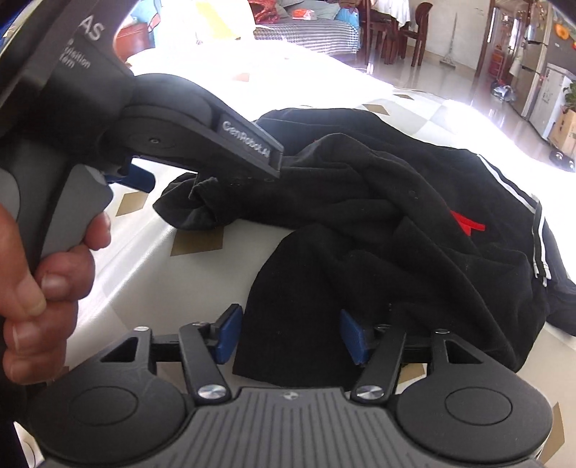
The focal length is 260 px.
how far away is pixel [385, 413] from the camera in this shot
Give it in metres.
approx. 0.048 m
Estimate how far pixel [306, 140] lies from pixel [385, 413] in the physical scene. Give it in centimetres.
approx. 26.5 cm
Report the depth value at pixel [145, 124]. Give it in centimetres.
approx. 7.6 cm
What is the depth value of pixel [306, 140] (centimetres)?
approx. 26.6 cm
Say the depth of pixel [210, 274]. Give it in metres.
approx. 0.191 m
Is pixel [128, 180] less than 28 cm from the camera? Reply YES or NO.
YES
